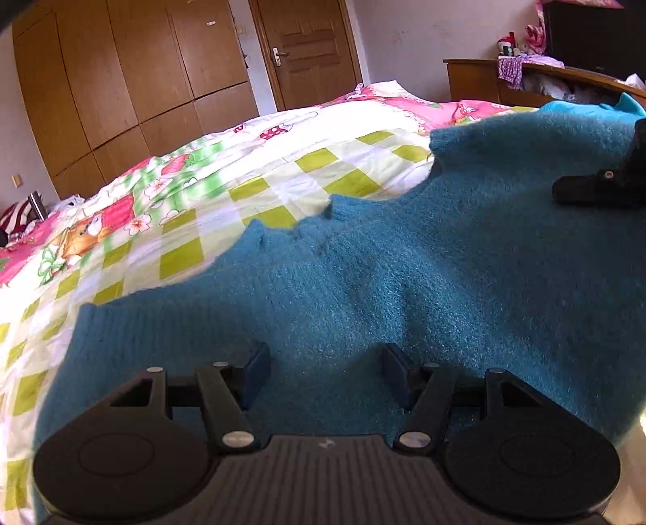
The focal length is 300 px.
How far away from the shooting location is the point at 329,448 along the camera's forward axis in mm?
57

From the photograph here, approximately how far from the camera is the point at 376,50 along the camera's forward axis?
2.125m

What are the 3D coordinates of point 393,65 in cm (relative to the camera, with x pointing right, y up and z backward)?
(57.8, 185.1, -206.2)

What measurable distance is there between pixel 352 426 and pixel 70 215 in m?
1.102

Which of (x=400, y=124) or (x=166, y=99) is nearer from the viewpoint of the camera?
(x=400, y=124)

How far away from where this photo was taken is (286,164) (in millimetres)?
434

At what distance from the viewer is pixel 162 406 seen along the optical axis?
70mm

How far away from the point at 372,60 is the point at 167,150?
1.989 m

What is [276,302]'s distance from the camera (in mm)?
170

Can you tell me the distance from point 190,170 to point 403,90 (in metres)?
0.898

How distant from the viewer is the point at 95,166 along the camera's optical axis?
151.2 centimetres

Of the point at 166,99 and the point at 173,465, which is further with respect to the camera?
the point at 166,99

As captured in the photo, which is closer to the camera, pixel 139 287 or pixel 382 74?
pixel 139 287

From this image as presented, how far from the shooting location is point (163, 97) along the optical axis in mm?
1500

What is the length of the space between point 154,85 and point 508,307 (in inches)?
86.55

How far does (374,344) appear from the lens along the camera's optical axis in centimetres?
14.0

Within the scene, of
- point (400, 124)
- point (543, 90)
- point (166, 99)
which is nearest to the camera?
point (400, 124)

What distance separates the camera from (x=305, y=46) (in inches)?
81.47

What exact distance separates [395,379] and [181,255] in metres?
0.283

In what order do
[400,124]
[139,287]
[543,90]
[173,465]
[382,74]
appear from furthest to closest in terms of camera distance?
[382,74]
[543,90]
[400,124]
[139,287]
[173,465]

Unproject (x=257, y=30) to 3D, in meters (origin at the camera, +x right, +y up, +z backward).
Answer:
(-0.577, 2.108, -1.839)

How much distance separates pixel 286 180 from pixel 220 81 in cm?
182.9

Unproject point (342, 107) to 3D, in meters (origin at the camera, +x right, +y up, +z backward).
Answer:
(0.033, 0.346, -0.531)
